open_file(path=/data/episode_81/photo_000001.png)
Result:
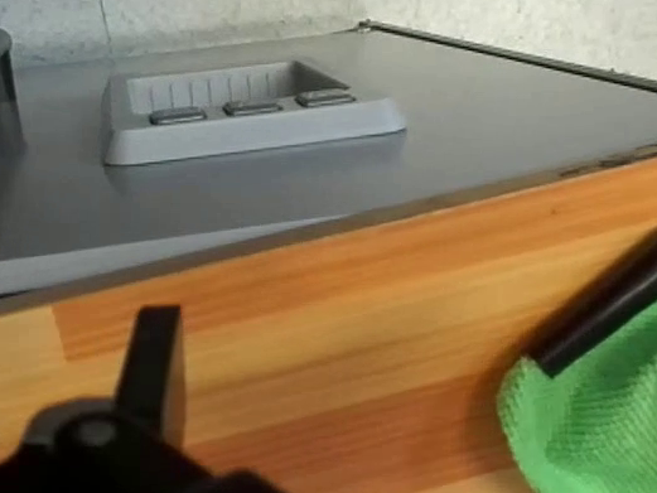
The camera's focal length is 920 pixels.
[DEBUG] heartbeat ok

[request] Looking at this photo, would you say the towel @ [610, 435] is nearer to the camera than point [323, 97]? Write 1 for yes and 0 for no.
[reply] 1
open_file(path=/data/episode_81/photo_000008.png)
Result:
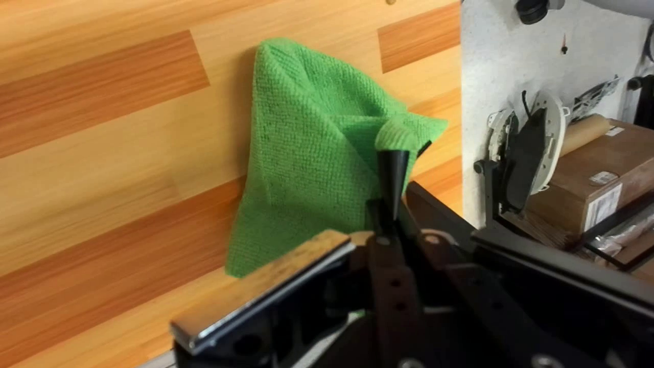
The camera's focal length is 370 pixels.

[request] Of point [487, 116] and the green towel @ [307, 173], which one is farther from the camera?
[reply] Probably point [487, 116].
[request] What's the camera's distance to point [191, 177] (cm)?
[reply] Close to 22.9cm.
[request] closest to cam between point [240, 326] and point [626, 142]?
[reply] Point [240, 326], I think.
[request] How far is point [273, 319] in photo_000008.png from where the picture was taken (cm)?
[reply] I'd say 9.3cm.
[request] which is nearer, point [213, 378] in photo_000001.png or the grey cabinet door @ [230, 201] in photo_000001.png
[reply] Looks like point [213, 378] in photo_000001.png.
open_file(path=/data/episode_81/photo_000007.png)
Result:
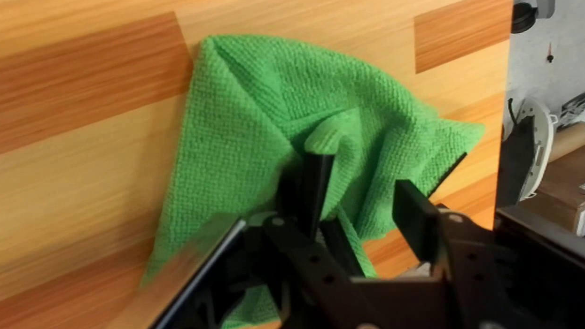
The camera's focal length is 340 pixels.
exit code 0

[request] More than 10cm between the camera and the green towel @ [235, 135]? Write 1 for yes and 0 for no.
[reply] 1
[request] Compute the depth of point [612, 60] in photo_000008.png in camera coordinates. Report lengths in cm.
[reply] Maybe 122.5cm.
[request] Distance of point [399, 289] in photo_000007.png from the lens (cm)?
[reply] The depth is 9.3cm.
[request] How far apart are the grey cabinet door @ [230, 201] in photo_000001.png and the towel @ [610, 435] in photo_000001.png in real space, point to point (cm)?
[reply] Just about 12.8cm.
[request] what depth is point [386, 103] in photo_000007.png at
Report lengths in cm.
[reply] 15.9cm from the camera.
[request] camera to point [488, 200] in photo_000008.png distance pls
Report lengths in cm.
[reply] 119.6cm or so.
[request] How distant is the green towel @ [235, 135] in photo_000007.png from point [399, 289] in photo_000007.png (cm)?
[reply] 8.6cm or so.
